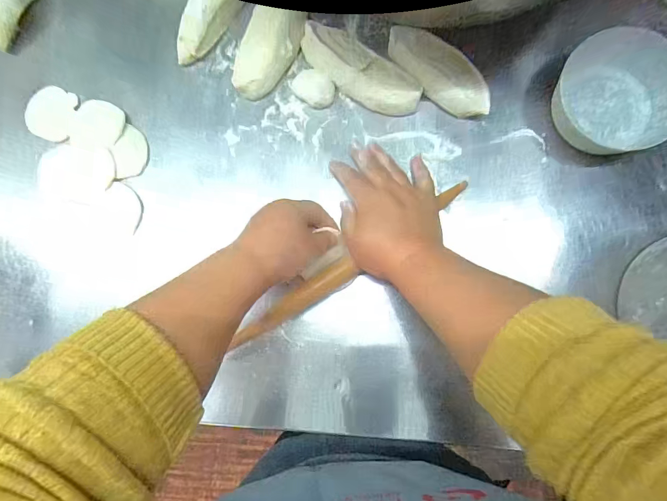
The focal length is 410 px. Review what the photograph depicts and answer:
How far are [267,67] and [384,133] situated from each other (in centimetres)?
14.1

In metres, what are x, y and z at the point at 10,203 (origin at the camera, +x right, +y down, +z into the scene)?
(-0.353, -0.052, 0.454)

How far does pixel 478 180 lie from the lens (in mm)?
431

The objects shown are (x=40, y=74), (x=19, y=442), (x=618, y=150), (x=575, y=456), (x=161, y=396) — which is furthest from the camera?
(x=40, y=74)

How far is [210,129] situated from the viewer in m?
0.455

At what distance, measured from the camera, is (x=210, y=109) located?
1.492 feet

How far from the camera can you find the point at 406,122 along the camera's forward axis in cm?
43.9

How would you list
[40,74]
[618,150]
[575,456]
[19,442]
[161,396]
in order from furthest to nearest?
[40,74], [618,150], [161,396], [575,456], [19,442]

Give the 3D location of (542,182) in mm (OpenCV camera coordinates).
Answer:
(215, -70, 427)

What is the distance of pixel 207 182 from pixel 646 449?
41.7 centimetres

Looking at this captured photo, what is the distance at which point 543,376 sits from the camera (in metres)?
0.235

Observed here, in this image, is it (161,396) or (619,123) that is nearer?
(161,396)

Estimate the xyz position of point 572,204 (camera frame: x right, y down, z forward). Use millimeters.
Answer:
(243, -46, 422)

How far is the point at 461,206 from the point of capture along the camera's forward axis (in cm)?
43.0

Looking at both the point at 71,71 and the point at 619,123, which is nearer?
the point at 619,123

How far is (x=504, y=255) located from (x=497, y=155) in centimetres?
10.4

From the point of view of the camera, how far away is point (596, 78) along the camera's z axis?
42.1cm

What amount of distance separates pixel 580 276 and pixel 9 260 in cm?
60.8

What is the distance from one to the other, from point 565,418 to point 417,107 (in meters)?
0.325

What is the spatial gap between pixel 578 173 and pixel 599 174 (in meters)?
0.020

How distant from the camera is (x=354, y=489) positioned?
0.747 ft

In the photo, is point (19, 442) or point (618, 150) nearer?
point (19, 442)

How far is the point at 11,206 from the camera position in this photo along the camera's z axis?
0.454 meters
